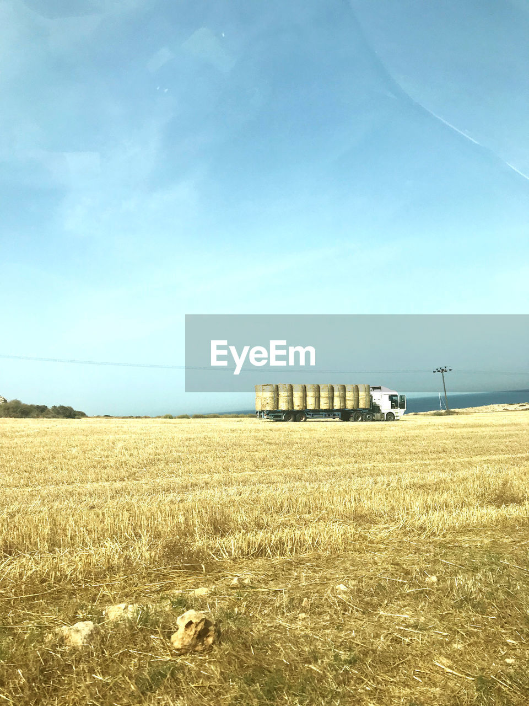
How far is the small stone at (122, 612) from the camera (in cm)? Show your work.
Endpoints: (102, 613), (141, 608)
Actual span ≈ 37.4 cm
Span in pixels = √((141 − 102)² + (613 − 608)²) = 39 px
Focal length ≈ 510 px
Depth = focal length × actual span ÷ span in pixels = 510 × 37.4 ÷ 39 = 489.1 cm
